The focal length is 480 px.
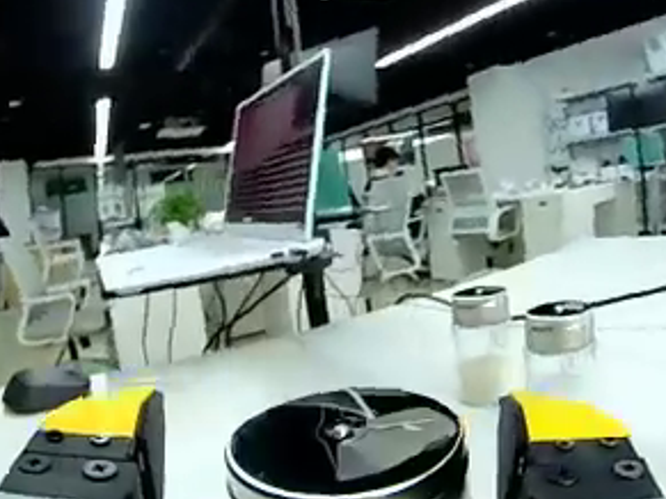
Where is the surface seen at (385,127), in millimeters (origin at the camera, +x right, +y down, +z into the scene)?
(640, -1475, 5686)

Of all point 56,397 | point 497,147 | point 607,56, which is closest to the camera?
point 56,397

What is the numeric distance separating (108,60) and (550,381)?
5.134 metres

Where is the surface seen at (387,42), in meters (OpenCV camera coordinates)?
(0.605, -2.244, 4.893)

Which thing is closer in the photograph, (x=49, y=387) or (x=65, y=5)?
(x=49, y=387)

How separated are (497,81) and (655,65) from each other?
204.5cm

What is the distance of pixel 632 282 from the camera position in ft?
1.947

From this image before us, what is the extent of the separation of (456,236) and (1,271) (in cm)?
487.1

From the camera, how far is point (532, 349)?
274 millimetres

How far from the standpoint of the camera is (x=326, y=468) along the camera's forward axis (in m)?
0.091

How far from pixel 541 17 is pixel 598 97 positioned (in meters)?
1.118

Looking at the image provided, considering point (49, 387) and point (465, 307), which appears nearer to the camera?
point (465, 307)

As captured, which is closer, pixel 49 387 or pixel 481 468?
pixel 481 468

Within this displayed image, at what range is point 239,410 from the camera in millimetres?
410

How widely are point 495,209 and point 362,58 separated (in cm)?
201.6

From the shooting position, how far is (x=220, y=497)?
0.895 feet

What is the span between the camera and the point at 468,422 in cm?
33.5

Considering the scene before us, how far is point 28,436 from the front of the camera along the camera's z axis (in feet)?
1.131

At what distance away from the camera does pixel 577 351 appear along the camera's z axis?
0.259 meters

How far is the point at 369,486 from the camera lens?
84 mm

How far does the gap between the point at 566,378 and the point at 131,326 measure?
1.859 m

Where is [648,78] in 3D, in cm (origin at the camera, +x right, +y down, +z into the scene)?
(342.3, -170.7, 414.6)

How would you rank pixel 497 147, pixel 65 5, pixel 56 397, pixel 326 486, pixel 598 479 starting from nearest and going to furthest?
pixel 598 479 < pixel 326 486 < pixel 56 397 < pixel 65 5 < pixel 497 147
